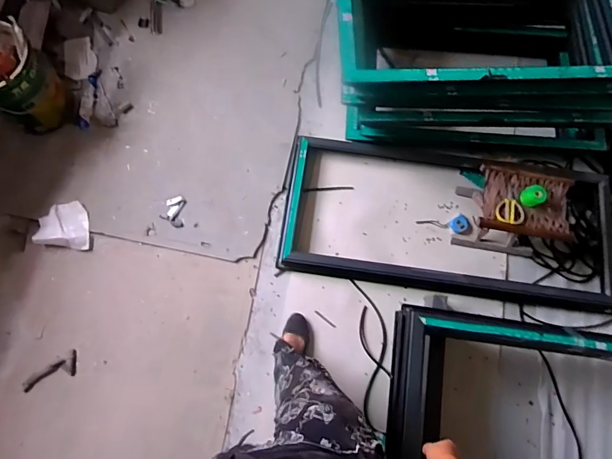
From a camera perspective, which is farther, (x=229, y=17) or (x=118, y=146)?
(x=229, y=17)

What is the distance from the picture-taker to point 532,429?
4.597ft

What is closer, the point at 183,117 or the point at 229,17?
the point at 183,117

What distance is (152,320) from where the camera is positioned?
4.899ft

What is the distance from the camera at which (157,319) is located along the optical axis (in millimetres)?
1498

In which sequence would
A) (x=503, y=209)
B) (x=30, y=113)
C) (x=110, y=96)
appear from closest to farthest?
1. (x=503, y=209)
2. (x=30, y=113)
3. (x=110, y=96)

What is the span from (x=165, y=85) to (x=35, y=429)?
57.35 inches

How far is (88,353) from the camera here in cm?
146.0

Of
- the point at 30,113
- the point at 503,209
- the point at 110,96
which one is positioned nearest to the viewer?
the point at 503,209

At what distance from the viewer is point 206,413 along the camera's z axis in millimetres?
1406

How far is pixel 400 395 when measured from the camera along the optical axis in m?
1.188

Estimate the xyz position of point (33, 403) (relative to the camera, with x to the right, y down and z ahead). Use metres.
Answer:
(-0.991, 0.635, 1.410)

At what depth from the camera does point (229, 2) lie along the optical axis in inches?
75.25

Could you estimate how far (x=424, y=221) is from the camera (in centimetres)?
163.0

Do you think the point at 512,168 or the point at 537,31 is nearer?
the point at 512,168

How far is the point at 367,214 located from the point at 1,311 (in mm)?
1499

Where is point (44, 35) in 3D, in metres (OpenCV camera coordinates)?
(-1.214, -0.899, 1.796)

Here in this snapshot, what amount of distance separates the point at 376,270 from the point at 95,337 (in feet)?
3.677

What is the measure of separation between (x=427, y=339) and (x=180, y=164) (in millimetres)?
1210

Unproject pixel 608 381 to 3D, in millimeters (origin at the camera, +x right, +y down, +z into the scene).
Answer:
(1128, 568, 1448)

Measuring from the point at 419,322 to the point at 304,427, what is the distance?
26.46 inches

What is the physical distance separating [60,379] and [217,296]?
25.03 inches

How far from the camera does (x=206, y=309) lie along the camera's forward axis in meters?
1.505
